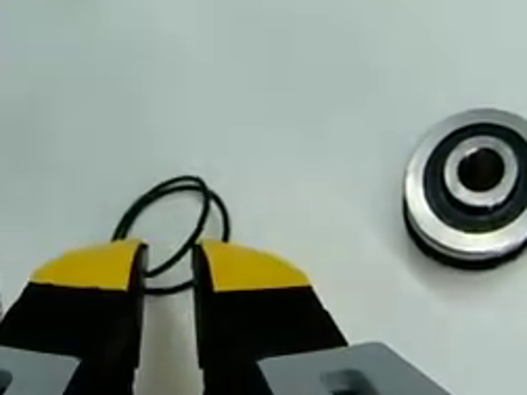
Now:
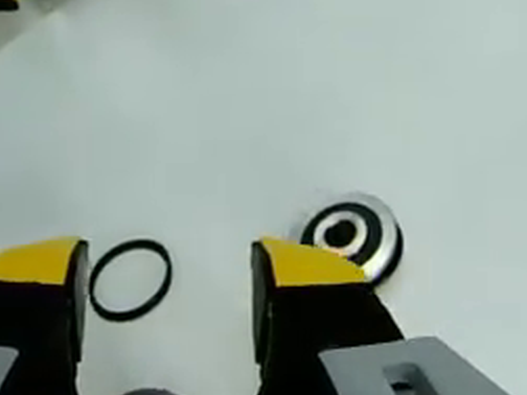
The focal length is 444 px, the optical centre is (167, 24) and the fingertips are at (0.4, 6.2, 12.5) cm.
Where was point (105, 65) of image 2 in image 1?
out of view
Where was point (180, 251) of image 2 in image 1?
[236, 197]
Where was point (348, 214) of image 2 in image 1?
[489, 139]
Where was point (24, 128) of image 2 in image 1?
[40, 54]
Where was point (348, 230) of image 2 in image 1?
[491, 165]
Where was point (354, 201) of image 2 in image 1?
[491, 123]
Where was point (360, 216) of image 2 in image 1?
[507, 143]
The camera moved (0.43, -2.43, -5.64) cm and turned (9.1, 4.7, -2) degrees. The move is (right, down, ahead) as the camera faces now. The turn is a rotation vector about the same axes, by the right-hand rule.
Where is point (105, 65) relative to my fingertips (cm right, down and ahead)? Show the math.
Same point in image 1: out of view, so can't triangulate
Depth: about 38.7 cm
Right of the camera = (x - centre x) * depth / focal length = (105 - 167) * 38.7 / 444 = -5.4 cm
Down from the camera = (y - centre y) * depth / focal length = (65 - 24) * 38.7 / 444 = 3.6 cm
From the fingertips = (right, down, depth) - fingertips = (-5.4, 3.6, 38.7) - (0.4, 6.2, 12.5) = (-5.8, -2.6, 26.2) cm
Would closing now pinch that exact spot? no
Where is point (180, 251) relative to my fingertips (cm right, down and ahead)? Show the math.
Same point in image 1: (236, 197)
Lens distortion: too large to triangulate
Depth: about 18.9 cm
Right of the camera: about 0.6 cm
Down from the camera: about 10.7 cm
From the fingertips = (right, down, depth) - fingertips = (0.6, 10.7, 18.9) - (0.4, 6.2, 12.5) = (0.2, 4.5, 6.4) cm
Would closing now pinch that exact spot? no
